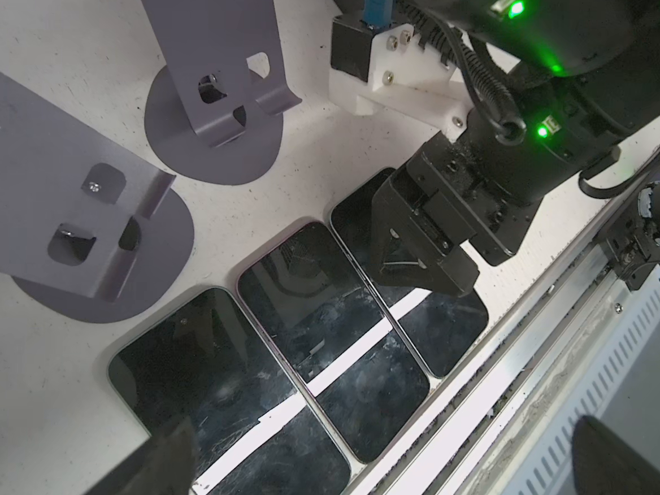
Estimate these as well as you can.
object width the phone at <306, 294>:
7.0 centimeters
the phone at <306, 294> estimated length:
14.7 centimeters
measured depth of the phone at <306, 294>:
25.8 centimeters
